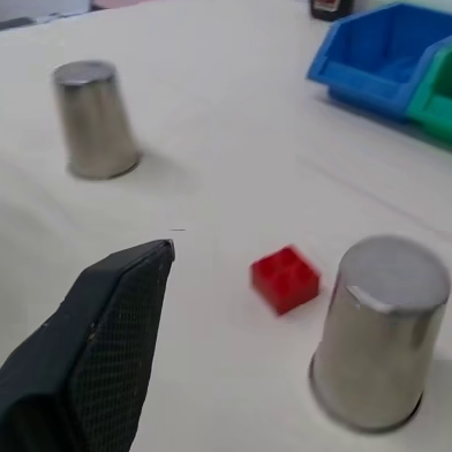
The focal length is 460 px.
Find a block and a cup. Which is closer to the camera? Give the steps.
Block: at (286, 277), depth ≈ 27.1 cm
Cup: at (377, 328), depth ≈ 18.8 cm
Comparison: 18.8 < 27.1
Answer: cup
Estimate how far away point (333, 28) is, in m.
0.49
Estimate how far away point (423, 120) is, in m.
0.43
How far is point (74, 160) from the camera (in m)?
0.36
